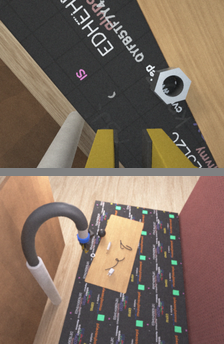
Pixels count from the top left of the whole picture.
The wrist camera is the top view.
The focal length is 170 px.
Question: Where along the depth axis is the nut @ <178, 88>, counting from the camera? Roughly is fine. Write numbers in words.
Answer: fourteen centimetres

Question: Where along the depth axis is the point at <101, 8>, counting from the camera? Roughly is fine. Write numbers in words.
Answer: thirteen centimetres

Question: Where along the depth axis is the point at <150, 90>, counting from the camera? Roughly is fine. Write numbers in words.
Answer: fifteen centimetres

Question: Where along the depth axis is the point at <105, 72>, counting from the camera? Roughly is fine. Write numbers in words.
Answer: fourteen centimetres

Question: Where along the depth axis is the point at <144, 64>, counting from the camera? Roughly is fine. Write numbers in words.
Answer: fourteen centimetres

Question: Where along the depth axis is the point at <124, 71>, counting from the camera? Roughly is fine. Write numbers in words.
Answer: fourteen centimetres

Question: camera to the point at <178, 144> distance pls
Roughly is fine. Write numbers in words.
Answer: fifteen centimetres

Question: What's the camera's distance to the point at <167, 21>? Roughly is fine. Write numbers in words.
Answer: fourteen centimetres

